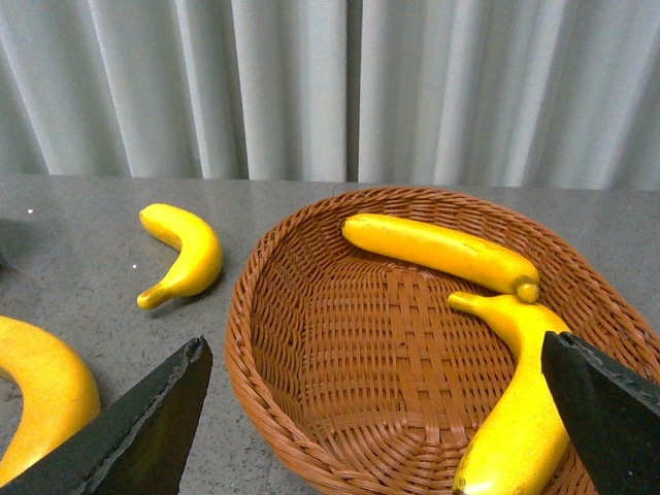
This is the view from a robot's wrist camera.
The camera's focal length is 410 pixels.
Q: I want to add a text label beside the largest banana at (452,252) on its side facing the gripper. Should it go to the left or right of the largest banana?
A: left
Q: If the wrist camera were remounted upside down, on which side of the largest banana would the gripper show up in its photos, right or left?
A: right
